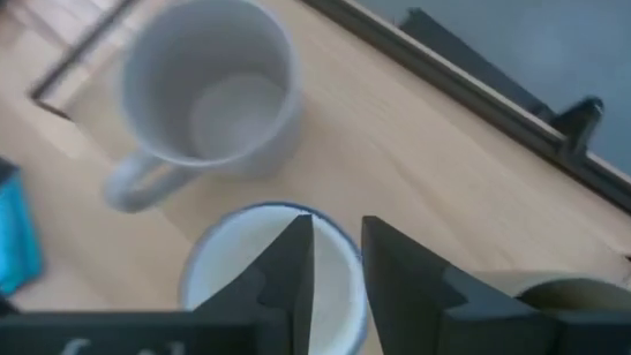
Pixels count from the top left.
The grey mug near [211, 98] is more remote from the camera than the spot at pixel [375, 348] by 3.9 cm.
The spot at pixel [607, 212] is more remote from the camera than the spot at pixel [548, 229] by 13.7 cm.
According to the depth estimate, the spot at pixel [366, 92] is 28.9 cm from the camera.
